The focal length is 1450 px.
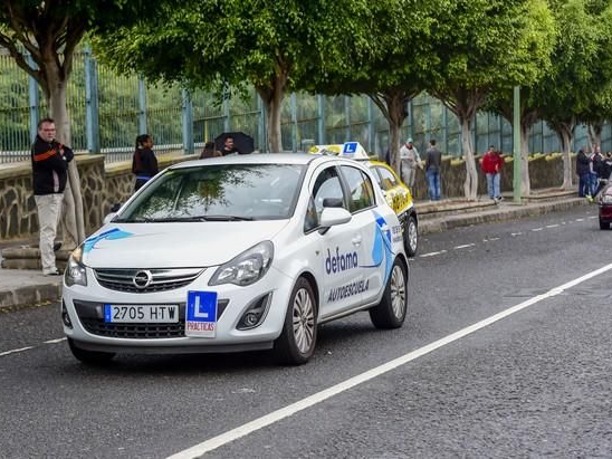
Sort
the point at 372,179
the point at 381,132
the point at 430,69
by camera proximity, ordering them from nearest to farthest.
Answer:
the point at 372,179, the point at 430,69, the point at 381,132

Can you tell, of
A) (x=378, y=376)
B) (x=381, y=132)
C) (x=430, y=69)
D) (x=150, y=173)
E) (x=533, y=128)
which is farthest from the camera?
(x=533, y=128)

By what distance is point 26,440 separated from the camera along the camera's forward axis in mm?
7601

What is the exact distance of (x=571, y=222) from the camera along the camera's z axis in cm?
3434

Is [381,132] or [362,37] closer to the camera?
[362,37]

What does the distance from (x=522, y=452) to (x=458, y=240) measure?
19.9 meters

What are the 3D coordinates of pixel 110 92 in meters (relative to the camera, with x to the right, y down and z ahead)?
(-3.88, -2.72, 28.62)

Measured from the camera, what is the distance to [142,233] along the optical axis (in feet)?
33.6

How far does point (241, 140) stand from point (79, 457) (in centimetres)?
2219

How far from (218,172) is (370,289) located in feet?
5.13

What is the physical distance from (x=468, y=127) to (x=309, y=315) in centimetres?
3336

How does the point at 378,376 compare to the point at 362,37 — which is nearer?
the point at 378,376

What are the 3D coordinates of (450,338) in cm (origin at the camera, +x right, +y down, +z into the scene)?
(116, 88, 1160)

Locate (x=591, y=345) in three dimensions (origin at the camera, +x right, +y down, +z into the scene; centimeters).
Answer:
(219, 89, 1113)

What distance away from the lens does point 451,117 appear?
54.1 metres

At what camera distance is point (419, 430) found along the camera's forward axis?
25.4 ft

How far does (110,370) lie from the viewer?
10200 mm

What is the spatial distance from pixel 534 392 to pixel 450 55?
89.4 ft

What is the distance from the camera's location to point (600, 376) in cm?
957

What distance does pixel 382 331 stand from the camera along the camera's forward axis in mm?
12300

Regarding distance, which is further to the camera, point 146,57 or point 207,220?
point 146,57

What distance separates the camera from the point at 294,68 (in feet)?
90.0

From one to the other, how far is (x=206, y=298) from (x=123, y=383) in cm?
79
